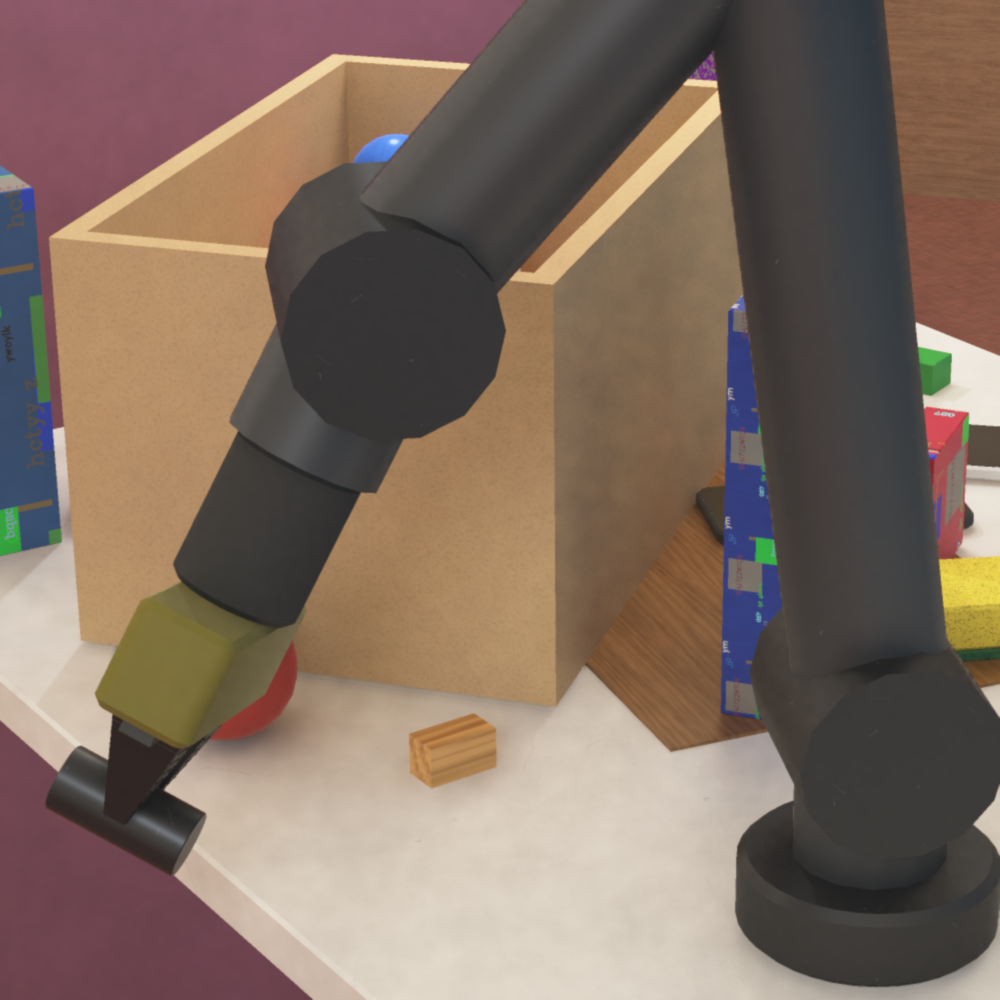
What depth would a depth sensor at the camera report for the block at (452, 750)? -> Depth: 1.34 metres.
How far would I have to move to get from the spot at (800, 647) to the cylinder at (147, 829) in a straight line? -> About 0.27 metres apart.
Between the cylinder at (147, 829) and the spot at (55, 423), which is nearer the lens? -> That would be the cylinder at (147, 829).
